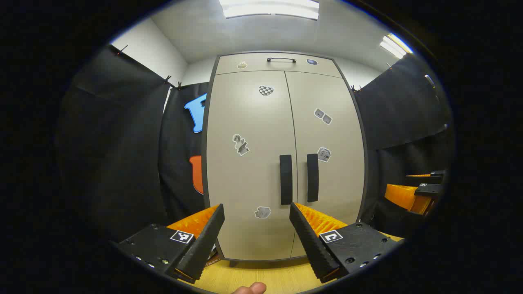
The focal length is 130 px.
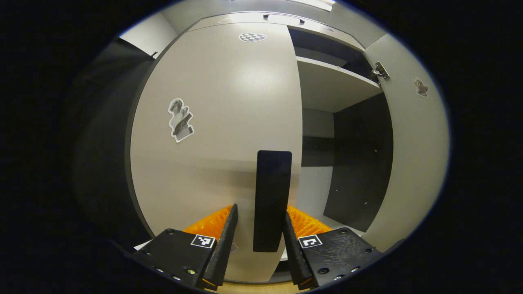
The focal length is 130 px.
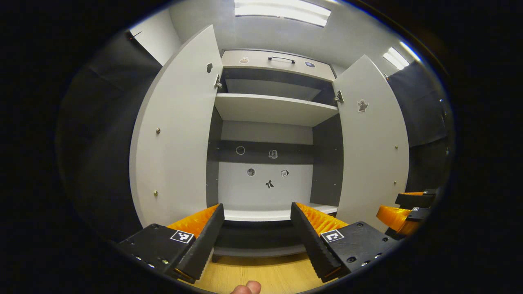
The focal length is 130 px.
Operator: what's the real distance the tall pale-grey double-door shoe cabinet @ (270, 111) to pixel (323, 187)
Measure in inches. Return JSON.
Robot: {"value_in": 17.5}
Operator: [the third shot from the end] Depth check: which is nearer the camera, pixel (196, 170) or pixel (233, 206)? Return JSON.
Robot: {"value": "pixel (233, 206)"}
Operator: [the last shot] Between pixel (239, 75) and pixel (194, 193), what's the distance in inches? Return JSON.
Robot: {"value_in": 19.6}
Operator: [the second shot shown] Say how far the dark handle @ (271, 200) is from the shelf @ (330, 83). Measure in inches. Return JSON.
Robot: {"value_in": 11.5}
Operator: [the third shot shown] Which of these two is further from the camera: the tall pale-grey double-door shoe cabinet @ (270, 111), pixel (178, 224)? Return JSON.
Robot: {"value": "tall pale-grey double-door shoe cabinet @ (270, 111)"}
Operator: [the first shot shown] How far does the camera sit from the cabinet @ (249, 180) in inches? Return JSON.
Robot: {"value_in": 13.2}
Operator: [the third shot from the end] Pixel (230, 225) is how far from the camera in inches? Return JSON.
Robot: {"value_in": 12.4}
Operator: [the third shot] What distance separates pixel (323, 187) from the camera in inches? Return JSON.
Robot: {"value_in": 20.5}
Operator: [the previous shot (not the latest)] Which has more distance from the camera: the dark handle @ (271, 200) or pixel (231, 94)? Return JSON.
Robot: {"value": "pixel (231, 94)"}
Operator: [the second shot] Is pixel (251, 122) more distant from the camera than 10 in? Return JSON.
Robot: {"value": false}
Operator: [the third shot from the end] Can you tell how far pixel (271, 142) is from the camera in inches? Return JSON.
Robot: {"value_in": 13.7}
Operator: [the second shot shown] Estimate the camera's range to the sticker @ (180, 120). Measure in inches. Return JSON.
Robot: {"value_in": 5.2}
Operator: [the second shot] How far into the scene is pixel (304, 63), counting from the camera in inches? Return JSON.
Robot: {"value_in": 6.8}
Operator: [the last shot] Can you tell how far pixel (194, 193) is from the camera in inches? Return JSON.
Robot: {"value_in": 10.6}
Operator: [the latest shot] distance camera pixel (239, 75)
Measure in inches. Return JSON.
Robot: {"value_in": 17.6}
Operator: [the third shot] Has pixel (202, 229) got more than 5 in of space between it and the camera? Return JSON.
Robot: {"value": false}
